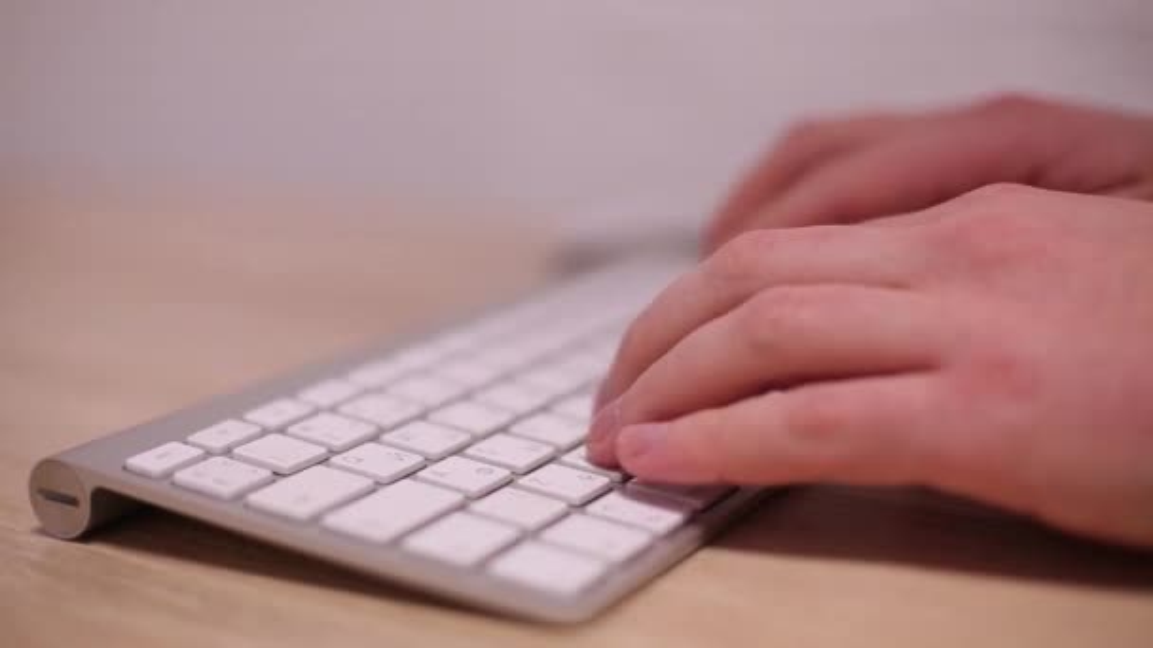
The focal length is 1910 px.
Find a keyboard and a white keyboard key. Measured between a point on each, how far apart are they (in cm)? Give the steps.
Keyboard: pixel (421, 463), depth ≈ 42.9 cm
White keyboard key: pixel (391, 510), depth ≈ 39.8 cm
Offset across the image ≈ 0.8 cm
Depth offset = 42.9 - 39.8 = 3.1 cm
Distance = √(offset across the image² + depth offset²) = √(0.8² + 3.1²) = 3.2 cm
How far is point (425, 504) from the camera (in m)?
0.40
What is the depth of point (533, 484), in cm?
42.1
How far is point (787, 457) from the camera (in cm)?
39.9
